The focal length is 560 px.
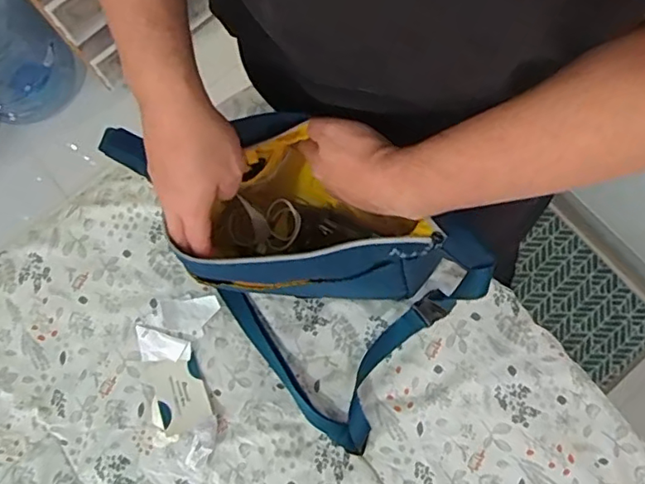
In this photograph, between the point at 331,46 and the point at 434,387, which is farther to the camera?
the point at 434,387

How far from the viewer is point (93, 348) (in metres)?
0.67

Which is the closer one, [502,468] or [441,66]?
[441,66]

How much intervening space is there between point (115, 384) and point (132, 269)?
0.14m

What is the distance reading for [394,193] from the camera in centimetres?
43.1

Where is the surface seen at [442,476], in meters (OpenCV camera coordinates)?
(0.137, 0.266, 0.633)

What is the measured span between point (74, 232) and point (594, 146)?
2.016 feet

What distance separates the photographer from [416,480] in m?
0.63

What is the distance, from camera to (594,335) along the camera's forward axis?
4.009 ft

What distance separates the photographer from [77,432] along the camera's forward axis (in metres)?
0.65

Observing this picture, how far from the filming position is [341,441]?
0.64 m

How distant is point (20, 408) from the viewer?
655 millimetres

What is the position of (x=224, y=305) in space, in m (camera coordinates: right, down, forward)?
(-0.119, 0.077, 0.675)

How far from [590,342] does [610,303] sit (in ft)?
0.33

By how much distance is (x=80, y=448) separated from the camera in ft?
2.12

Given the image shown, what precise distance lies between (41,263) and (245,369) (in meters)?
0.29

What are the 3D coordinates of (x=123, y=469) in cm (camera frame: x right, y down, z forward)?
(-22.8, 26.1, 63.9)

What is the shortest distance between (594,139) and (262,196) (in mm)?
427

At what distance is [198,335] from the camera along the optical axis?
668mm

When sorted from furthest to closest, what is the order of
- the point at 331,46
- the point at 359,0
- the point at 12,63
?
the point at 12,63 > the point at 331,46 > the point at 359,0

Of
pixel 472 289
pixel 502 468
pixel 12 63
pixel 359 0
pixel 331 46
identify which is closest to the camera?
pixel 359 0

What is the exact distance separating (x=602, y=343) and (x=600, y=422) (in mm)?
642

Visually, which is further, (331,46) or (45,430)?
(45,430)
